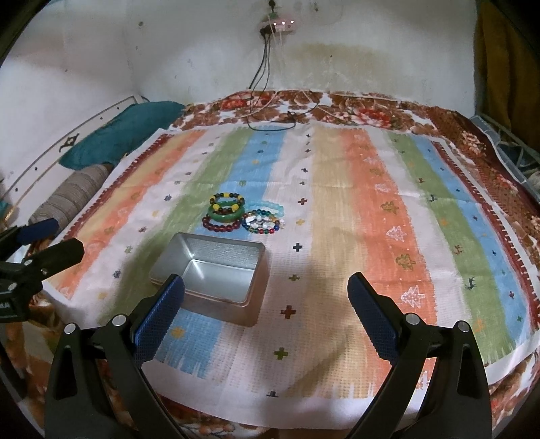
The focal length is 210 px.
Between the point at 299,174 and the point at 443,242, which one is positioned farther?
the point at 299,174

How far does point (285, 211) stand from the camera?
394 mm

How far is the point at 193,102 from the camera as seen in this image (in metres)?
1.016

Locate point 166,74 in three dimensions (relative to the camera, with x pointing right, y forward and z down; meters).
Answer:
(-0.613, 0.894, -0.866)

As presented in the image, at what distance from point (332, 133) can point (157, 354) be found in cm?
75.2

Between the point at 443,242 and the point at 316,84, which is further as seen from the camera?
the point at 316,84

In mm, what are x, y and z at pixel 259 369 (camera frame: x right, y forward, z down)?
(-12, 192, 169)

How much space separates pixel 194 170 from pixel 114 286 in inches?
15.02

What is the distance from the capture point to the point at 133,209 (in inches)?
17.75

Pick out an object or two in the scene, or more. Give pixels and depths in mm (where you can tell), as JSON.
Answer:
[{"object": "pale blue bead bracelet", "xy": [268, 205]}, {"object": "dark red bead bracelet", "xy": [219, 227]}, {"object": "striped cloth", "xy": [371, 202], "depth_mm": 392}, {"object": "multicolour bead bracelet", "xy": [260, 223]}]

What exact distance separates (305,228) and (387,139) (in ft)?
1.706

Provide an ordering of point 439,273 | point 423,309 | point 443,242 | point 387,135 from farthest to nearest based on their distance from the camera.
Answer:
point 387,135
point 443,242
point 439,273
point 423,309

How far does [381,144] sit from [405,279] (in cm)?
49.7

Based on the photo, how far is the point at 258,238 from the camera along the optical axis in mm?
357

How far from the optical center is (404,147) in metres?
0.569

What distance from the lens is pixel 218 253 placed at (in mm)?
298

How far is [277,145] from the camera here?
60.7 centimetres

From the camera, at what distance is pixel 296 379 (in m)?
0.180
